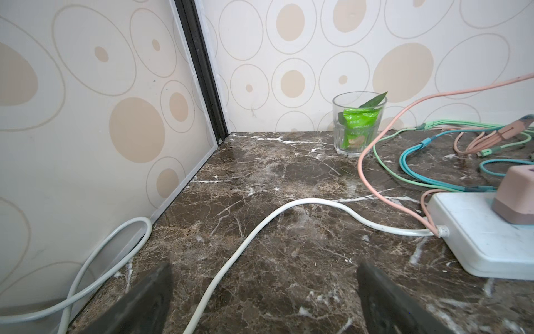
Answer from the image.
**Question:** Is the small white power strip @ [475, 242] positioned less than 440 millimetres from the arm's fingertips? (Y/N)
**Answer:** Y

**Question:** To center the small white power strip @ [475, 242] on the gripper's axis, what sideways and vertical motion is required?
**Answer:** right 188 millimetres, down 44 millimetres

